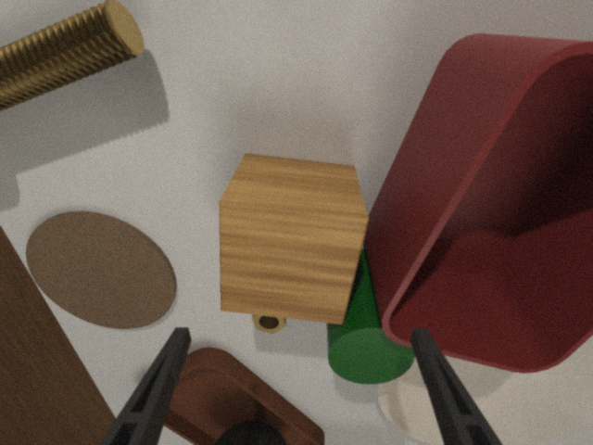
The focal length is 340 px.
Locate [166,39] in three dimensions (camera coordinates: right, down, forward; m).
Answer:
(-0.056, -0.078, 0.144)

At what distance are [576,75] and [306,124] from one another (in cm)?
11.5

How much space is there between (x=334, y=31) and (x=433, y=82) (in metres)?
0.047

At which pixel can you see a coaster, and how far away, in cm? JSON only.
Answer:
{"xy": [101, 270], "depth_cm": 20.7}

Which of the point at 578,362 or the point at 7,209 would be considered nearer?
the point at 7,209

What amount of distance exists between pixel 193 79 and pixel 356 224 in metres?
0.099

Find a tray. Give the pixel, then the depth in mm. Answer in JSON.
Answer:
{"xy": [228, 404], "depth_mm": 275}

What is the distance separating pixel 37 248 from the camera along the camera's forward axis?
0.660 feet

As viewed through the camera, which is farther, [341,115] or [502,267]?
[502,267]

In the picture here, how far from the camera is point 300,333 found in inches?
9.16

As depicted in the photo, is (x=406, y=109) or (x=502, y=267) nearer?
(x=406, y=109)

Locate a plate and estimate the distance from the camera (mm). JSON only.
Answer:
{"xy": [501, 400], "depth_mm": 250}

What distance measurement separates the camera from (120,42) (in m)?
0.121

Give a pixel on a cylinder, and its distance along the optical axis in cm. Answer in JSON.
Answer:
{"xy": [365, 337], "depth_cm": 14.8}

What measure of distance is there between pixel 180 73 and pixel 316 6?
6.5cm

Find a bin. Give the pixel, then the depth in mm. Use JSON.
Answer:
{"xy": [510, 215], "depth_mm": 175}

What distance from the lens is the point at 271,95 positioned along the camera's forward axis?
0.154 metres

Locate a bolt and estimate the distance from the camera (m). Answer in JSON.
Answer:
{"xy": [68, 52], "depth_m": 0.124}

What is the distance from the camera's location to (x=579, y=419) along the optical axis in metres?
0.231

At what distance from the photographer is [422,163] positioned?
0.132 meters

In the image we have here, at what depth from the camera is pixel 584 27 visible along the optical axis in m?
0.135

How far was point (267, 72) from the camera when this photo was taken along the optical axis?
5.87 inches

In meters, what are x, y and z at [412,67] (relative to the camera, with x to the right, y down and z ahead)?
(0.050, -0.067, 0.145)
